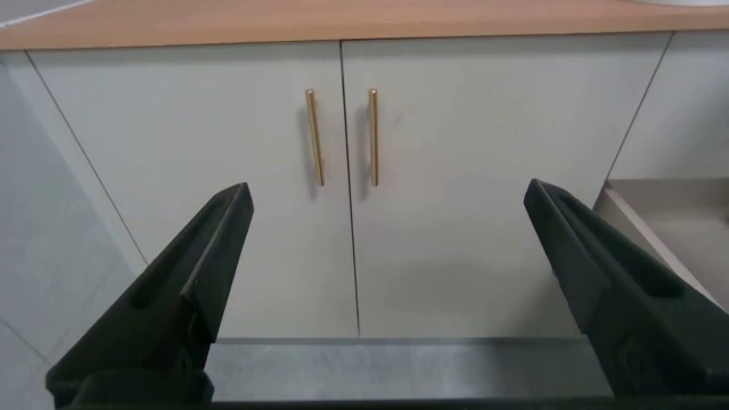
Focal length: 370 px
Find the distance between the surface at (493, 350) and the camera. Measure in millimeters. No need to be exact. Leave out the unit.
934

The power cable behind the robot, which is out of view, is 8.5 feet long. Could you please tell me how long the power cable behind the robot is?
The power cable behind the robot is 8.5 feet long.

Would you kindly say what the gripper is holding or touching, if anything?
Nothing

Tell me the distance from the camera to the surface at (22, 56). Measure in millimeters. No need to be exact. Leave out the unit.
465

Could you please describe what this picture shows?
The open fingers of a gripper are in front of a pair of closed white cabinet doors with gold-coloured bar handles, below a wood-toned countertop, with an open drawer at the right.

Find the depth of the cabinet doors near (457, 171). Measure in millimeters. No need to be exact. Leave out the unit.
571

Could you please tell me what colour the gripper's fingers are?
Black

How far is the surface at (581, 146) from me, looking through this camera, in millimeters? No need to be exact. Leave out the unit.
545

